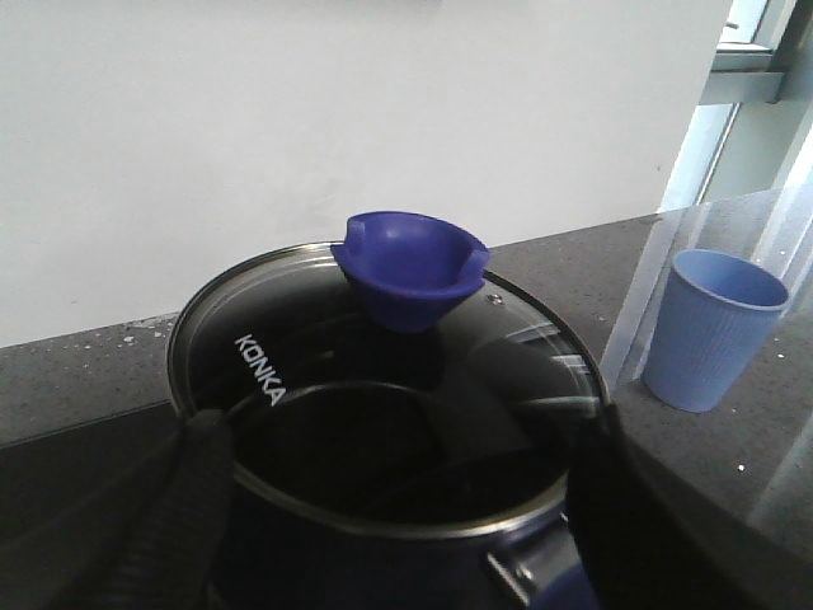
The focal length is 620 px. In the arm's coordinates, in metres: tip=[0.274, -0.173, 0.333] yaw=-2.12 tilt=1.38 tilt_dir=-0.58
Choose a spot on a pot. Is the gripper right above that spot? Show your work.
Pot: pixel (402, 460)
Going straight down, the gripper lands: below the picture
Gap right in the picture ≈ 0.009 m
Gap up in the picture ≈ 0.054 m
Picture right, in the arm's axes = (cos(yaw), sin(yaw)) = (cos(-2.12), sin(-2.12)) = (-0.522, -0.853)
Picture up, in the arm's axes = (-sin(yaw), cos(yaw)) = (0.853, -0.522)
Move = gap right × picture right + gap up × picture up = 0.009 × (-0.522, -0.853) + 0.054 × (0.853, -0.522) = (0.041, -0.036) m
Goal = tip + move = (0.274, -0.173) + (0.041, -0.036) = (0.315, -0.209) m
Distance to move = √(0.041² + (-0.036)²) = 0.055 m
Lined up (within 0.02 m)? 0.055 ≥ 0.02, so no
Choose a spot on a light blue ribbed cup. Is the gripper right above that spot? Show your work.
Light blue ribbed cup: pixel (724, 304)
Going straight down, the gripper lands: below the picture
Gap right in the picture ≈ 0.236 m
Gap up in the picture ≈ 0.266 m
Picture right, in the arm's axes = (cos(yaw), sin(yaw)) = (cos(-2.12), sin(-2.12)) = (-0.522, -0.853)
Picture up, in the arm's axes = (-sin(yaw), cos(yaw)) = (0.853, -0.522)
Move = gap right × picture right + gap up × picture up = 0.236 × (-0.522, -0.853) + 0.266 × (0.853, -0.522) = (0.104, -0.340) m
Goal = tip + move = (0.274, -0.173) + (0.104, -0.340) = (0.378, -0.513) m
Distance to move = √(0.104² + (-0.340)²) = 0.356 m
Lined up (within 0.02 m)? 0.356 ≥ 0.02, so no
